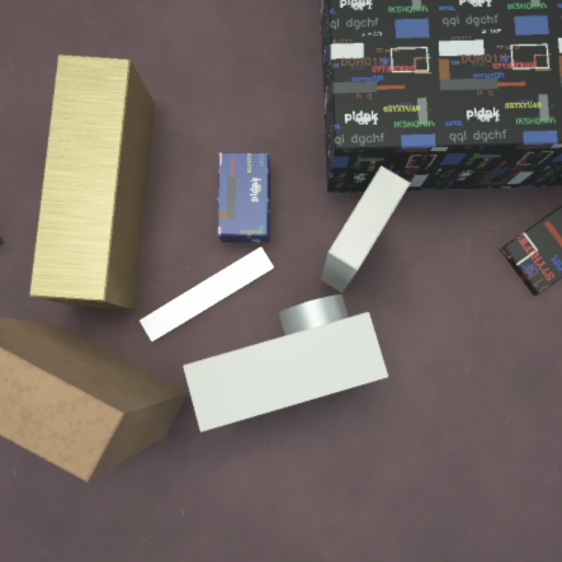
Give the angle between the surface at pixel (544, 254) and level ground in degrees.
~0 degrees
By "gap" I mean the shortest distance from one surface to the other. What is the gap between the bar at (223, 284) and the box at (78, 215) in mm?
~8 millimetres
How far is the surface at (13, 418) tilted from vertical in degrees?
~90 degrees
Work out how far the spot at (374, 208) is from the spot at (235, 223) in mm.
~104 millimetres
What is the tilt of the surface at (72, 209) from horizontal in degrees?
~0 degrees
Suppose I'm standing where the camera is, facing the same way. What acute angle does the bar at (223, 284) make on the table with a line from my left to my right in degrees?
~31 degrees
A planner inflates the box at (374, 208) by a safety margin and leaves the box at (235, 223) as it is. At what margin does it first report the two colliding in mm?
~40 millimetres
